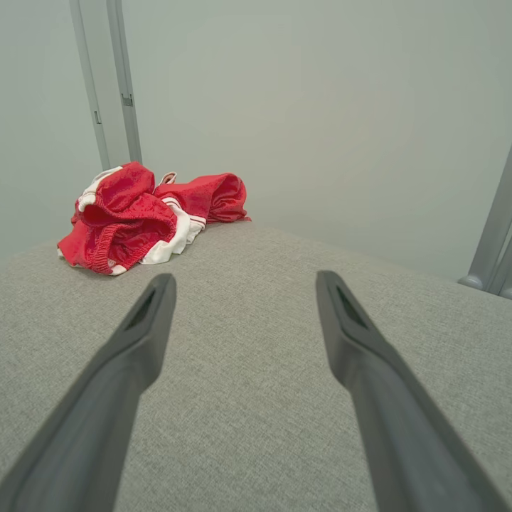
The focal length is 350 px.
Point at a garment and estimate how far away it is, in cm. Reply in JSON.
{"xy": [139, 221], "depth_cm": 42.5}
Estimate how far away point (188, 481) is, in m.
0.200
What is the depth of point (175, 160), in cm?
103.8
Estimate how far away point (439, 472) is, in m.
0.054
